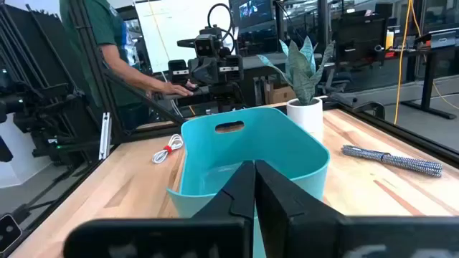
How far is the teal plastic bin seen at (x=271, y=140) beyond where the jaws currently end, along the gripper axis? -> 306 mm
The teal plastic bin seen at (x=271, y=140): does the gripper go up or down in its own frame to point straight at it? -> down
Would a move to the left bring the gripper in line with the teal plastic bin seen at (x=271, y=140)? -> nope
